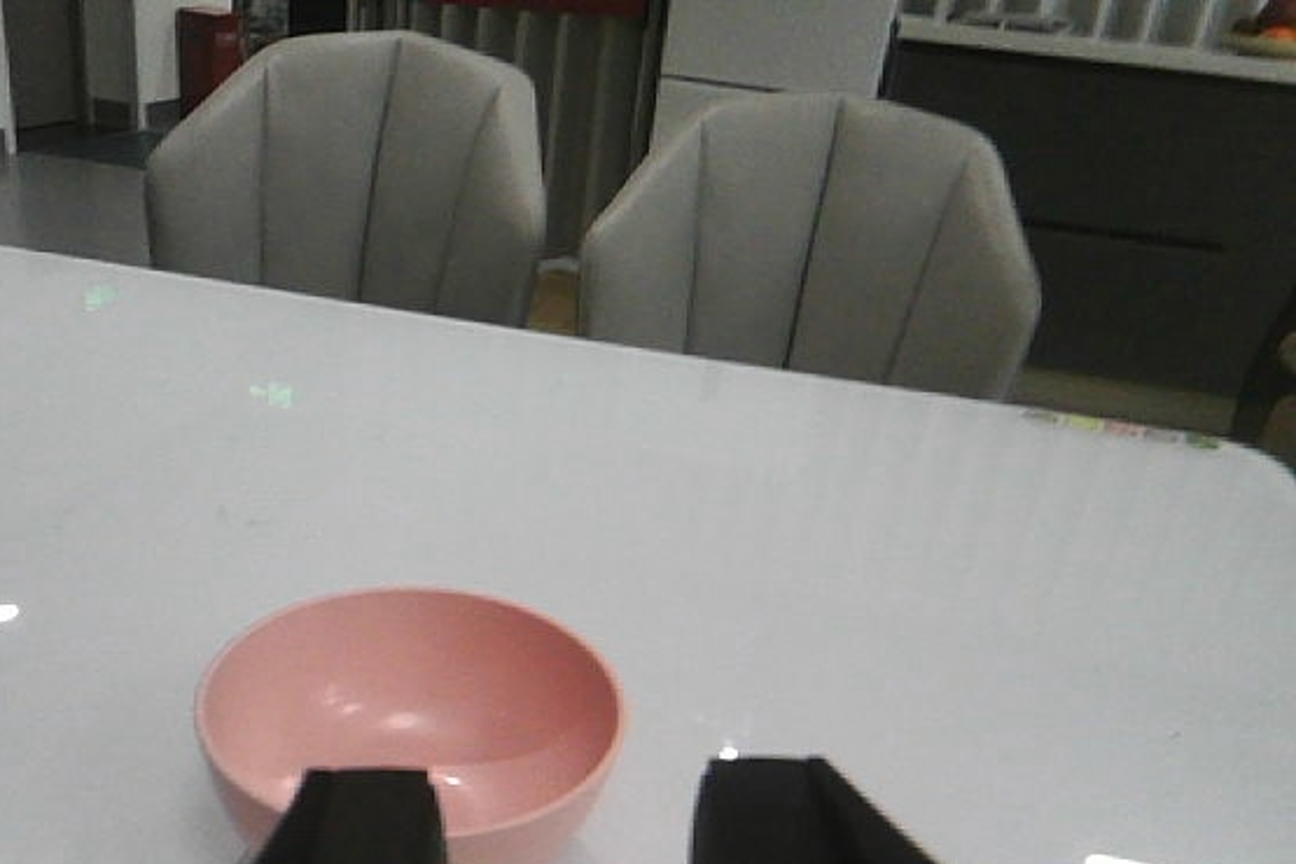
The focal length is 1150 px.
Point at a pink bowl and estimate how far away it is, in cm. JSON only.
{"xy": [458, 687], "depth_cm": 42.5}
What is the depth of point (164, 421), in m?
0.69
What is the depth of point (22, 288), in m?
0.89
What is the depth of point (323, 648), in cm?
40.9
